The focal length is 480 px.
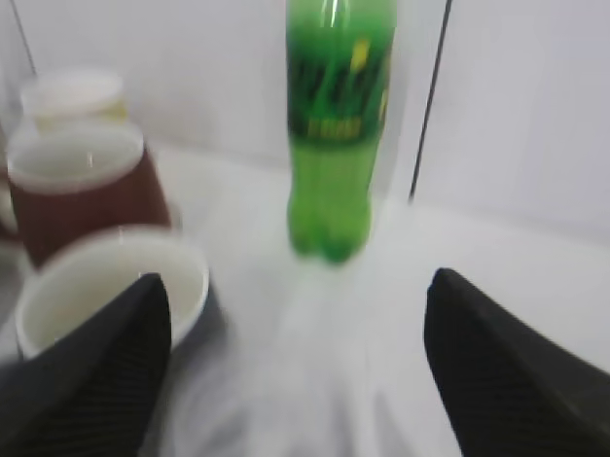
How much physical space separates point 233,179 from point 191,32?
0.434 ft

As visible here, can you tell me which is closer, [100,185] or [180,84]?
[100,185]

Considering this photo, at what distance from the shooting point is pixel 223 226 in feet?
1.236

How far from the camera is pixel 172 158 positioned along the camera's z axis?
0.475m

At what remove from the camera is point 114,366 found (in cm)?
8.8

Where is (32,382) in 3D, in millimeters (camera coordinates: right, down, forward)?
(-42, 23, 74)

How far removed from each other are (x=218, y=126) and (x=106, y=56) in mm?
134

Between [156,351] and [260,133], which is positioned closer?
[156,351]

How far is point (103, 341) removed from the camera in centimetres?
8.7

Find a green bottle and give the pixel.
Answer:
(339, 123)

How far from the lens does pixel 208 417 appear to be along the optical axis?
0.247 m

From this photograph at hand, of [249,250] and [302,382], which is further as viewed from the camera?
[249,250]

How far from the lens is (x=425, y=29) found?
31.8cm

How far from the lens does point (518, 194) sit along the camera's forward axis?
359 millimetres

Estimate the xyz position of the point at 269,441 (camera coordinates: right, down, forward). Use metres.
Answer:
(-0.017, 0.103, 0.236)

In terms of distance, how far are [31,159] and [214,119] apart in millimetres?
192

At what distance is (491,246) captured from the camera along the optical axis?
336mm

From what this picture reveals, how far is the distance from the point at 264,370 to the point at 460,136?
0.715ft
